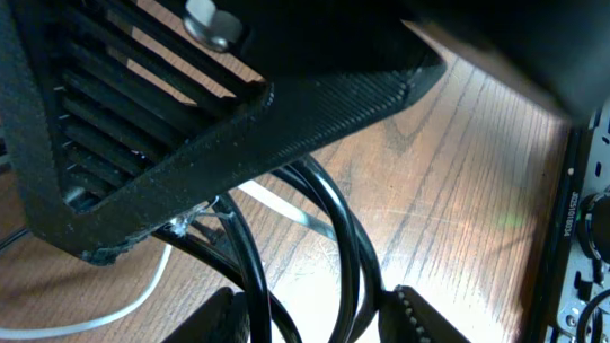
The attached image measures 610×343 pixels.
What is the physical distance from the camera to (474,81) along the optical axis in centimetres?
34.1

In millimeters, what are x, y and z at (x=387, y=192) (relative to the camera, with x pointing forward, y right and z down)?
(289, 65, 17)

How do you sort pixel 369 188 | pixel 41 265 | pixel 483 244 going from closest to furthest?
pixel 41 265 → pixel 369 188 → pixel 483 244

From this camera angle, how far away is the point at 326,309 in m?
0.256

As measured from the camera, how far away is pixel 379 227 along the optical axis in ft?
0.923

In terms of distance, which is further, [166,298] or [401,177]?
[401,177]

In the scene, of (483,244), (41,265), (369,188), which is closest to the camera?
(41,265)

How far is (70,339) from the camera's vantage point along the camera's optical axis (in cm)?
20.7

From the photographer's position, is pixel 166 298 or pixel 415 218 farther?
pixel 415 218

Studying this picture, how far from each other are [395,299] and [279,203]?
0.178 metres

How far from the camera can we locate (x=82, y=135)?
0.207ft

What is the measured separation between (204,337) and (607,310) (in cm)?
37.5

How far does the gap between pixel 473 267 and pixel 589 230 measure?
4.19 inches

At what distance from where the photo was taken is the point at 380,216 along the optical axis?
0.284m

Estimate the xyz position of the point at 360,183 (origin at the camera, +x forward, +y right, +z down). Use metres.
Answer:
(0.283, 0.043, 0.009)

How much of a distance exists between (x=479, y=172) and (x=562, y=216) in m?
0.090

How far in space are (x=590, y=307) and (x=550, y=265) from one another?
4.2 cm

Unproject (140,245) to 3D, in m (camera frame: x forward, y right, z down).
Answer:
(0.227, -0.101, 0.045)

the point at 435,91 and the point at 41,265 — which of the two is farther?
the point at 435,91

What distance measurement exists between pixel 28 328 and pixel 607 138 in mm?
487

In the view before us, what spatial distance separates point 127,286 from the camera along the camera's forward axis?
221mm

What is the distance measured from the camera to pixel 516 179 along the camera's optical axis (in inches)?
13.17

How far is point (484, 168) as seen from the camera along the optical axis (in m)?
0.325
